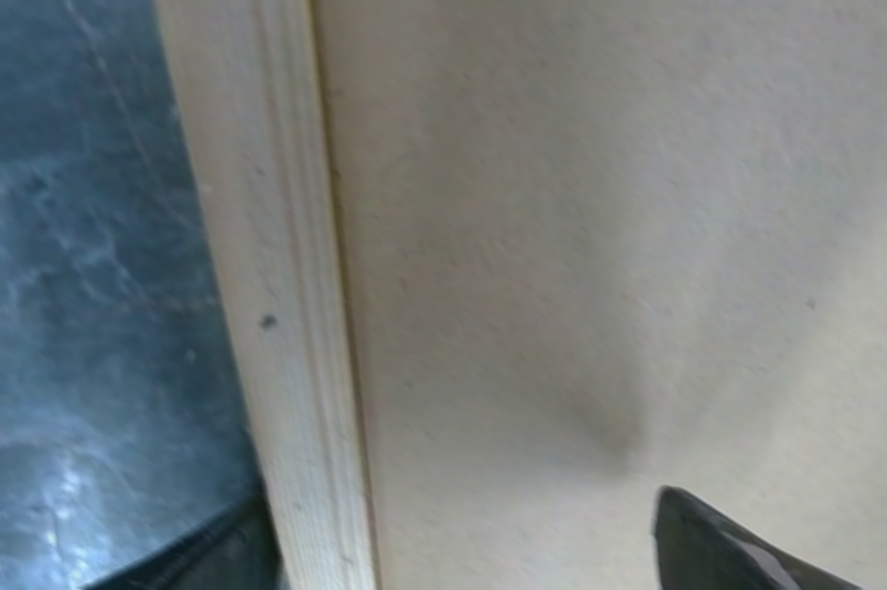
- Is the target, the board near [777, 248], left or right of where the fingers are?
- Right.
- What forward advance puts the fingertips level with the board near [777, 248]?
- 1.1 inches.
